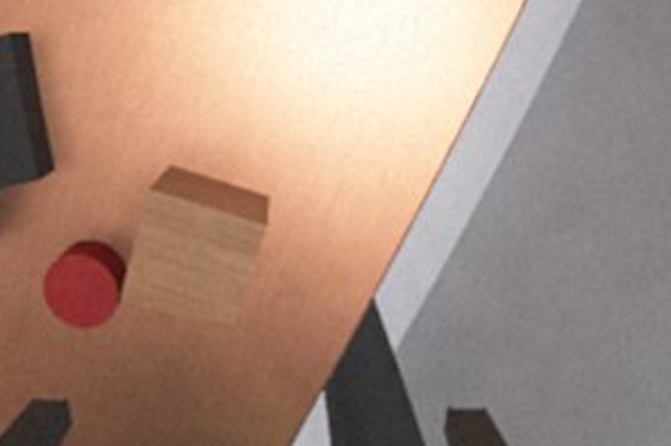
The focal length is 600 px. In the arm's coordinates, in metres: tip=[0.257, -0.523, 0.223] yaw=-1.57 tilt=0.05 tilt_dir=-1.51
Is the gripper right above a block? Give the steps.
Block: pixel (7, 110)
Where the gripper would land: (268, 194)
Error right in the picture ≈ -0.112 m
Error up in the picture ≈ 0.047 m
Picture right, in the arm's axes = (cos(yaw), sin(yaw)) = (cos(-1.57), sin(-1.57)) = (0.001, -1.000)
Picture up, in the arm's axes = (-sin(yaw), cos(yaw)) = (1.000, 0.001)
Move = error right × picture right + error up × picture up = -0.112 × (0.001, -1.000) + 0.047 × (1.000, 0.001) = (0.047, 0.112) m
Goal = tip + move = (0.257, -0.523) + (0.047, 0.112) = (0.304, -0.411) m
Length of the move = √(0.047² + 0.112²) = 0.121 m
Lined up (within 0.02 m)? 0.121 ≥ 0.02, so no
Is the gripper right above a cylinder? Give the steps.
Cylinder: pixel (85, 283)
Where the gripper would land: (268, 194)
Error right in the picture ≈ -0.084 m
Error up in the picture ≈ -0.034 m
Picture right, in the arm's axes = (cos(yaw), sin(yaw)) = (cos(-1.57), sin(-1.57)) = (0.001, -1.000)
Picture up, in the arm's axes = (-sin(yaw), cos(yaw)) = (1.000, 0.001)
Move = error right × picture right + error up × picture up = -0.084 × (0.001, -1.000) + (-0.034) × (1.000, 0.001) = (-0.034, 0.084) m
Goal = tip + move = (0.257, -0.523) + (-0.034, 0.084) = (0.223, -0.439) m
Length of the move = √((-0.034)² + 0.084²) = 0.091 m
Lined up (within 0.02 m)? 0.091 ≥ 0.02, so no
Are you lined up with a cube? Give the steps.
Cube: pixel (196, 246)
Where the gripper would land: (268, 194)
Error right in the picture ≈ -0.027 m
Error up in the picture ≈ -0.009 m
Picture right, in the arm's axes = (cos(yaw), sin(yaw)) = (cos(-1.57), sin(-1.57)) = (0.001, -1.000)
Picture up, in the arm's axes = (-sin(yaw), cos(yaw)) = (1.000, 0.001)
Move = error right × picture right + error up × picture up = -0.027 × (0.001, -1.000) + (-0.009) × (1.000, 0.001) = (-0.009, 0.027) m
Goal = tip + move = (0.257, -0.523) + (-0.009, 0.027) = (0.248, -0.496) m
Length of the move = √((-0.009)² + 0.027²) = 0.028 m
Lined up (within 0.02 m)? 0.028 ≥ 0.02, so no
